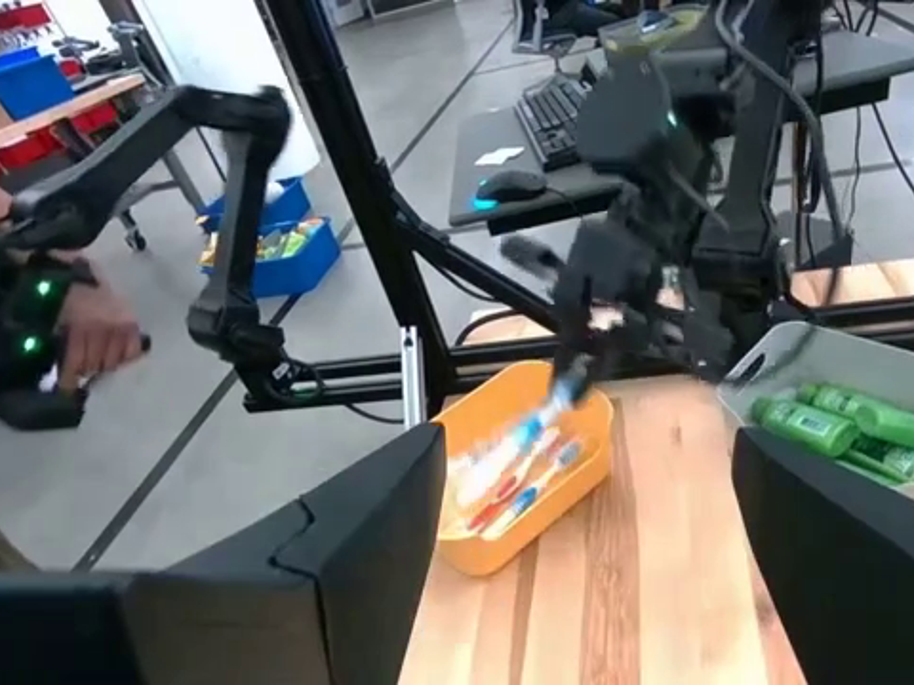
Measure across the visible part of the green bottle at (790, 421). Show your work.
True span ≈ 9.5 cm
Opposite edges: (753, 410), (851, 441)
Span in pixels = sqrt((851 - 753)^2 + (441 - 410)^2) = 103 px
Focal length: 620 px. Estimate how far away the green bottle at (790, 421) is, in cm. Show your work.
Depth = focal length * true span / span in pixels = 620 * 9.5 / 103 = 57.2 cm
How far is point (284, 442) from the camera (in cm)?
222.3
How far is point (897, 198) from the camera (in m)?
2.597
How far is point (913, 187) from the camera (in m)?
2.615
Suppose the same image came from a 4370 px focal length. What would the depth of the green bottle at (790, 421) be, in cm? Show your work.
Depth = focal length * true span / span in pixels = 4370 * 9.5 / 103 = 403.1 cm
